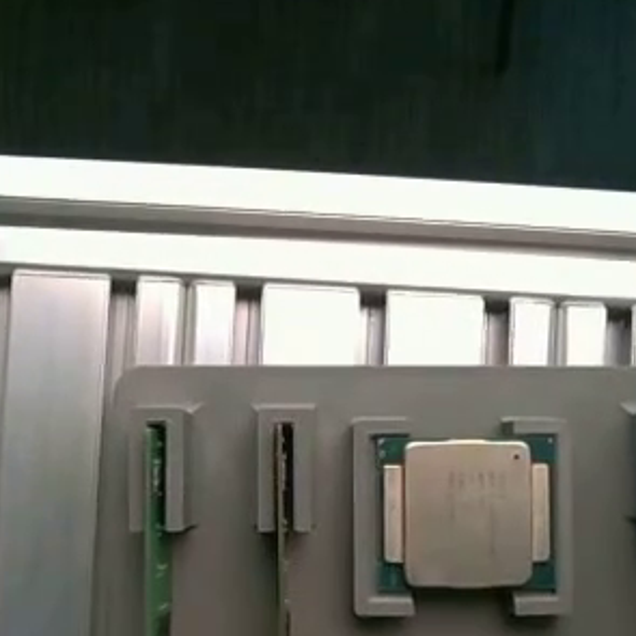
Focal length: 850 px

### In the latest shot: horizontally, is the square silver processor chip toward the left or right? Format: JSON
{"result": "right"}

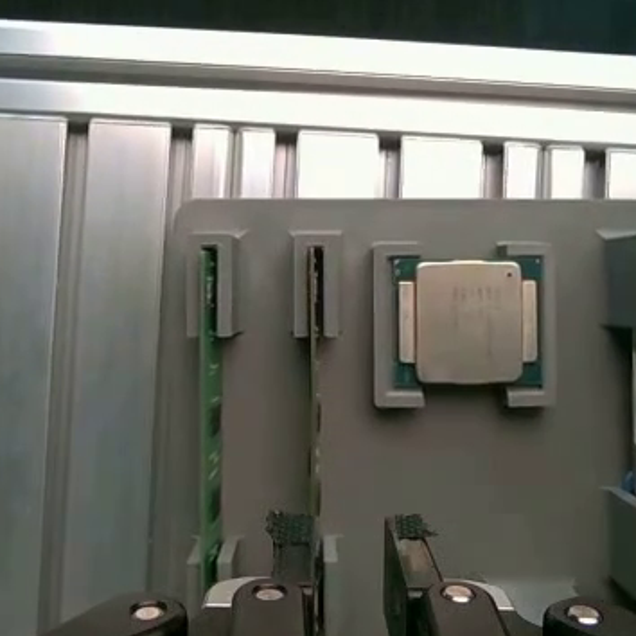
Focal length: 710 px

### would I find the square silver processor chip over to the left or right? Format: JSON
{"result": "right"}

